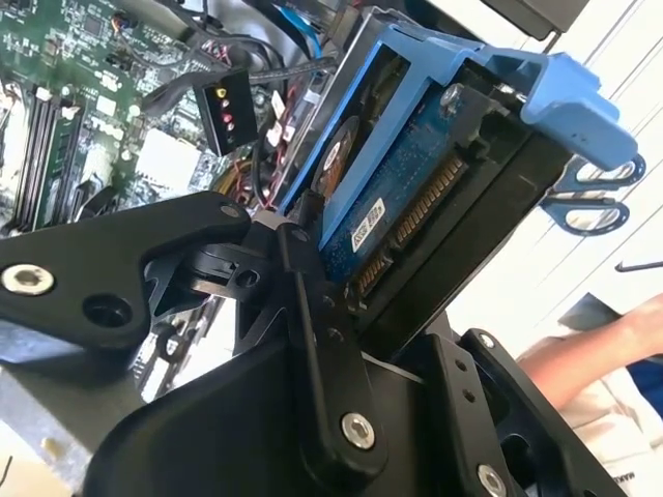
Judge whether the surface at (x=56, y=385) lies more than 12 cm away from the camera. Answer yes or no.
no

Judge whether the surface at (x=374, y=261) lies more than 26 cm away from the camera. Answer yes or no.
no

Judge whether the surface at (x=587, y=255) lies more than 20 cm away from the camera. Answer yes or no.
yes

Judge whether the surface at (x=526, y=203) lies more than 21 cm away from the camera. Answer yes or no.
no

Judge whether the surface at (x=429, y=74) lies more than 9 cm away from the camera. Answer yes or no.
yes

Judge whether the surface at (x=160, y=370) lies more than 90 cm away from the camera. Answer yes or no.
no

